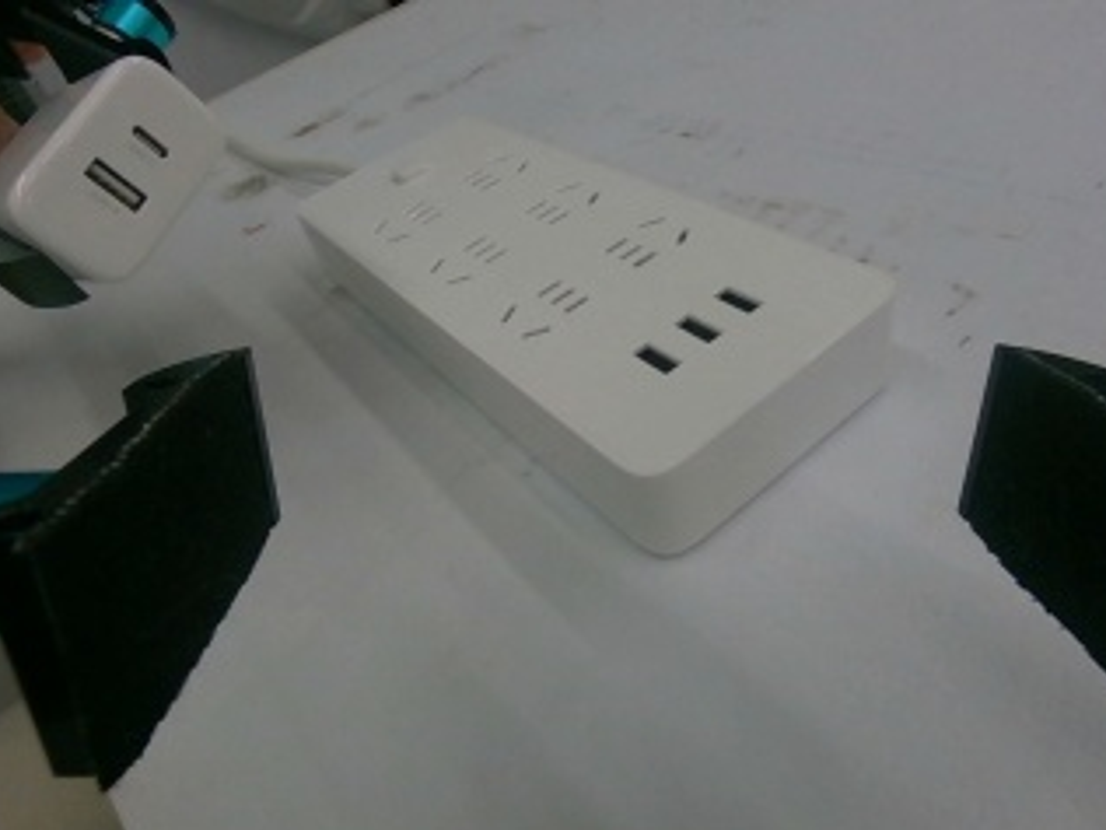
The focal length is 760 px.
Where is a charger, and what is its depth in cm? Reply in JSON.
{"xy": [96, 176], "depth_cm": 15.9}
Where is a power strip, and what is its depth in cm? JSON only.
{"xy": [663, 341], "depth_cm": 18.9}
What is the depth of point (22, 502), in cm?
6.2
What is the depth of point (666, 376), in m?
0.180
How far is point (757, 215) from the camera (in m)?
0.272
